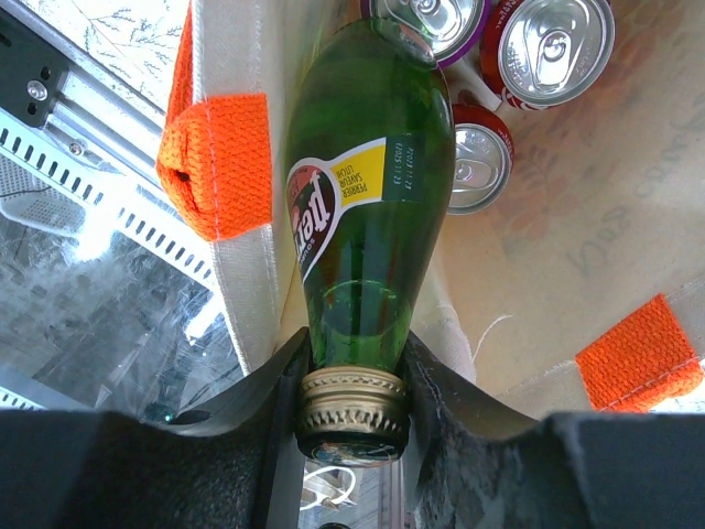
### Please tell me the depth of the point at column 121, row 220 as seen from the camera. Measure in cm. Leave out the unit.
41.4

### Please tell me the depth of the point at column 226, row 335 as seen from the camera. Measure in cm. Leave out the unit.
48.6

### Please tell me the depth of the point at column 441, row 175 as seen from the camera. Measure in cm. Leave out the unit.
13.7

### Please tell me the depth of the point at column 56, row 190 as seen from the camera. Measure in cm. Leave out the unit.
40.1

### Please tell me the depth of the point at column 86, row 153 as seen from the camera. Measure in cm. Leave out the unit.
38.0

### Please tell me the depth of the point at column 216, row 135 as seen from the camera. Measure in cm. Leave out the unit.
11.0

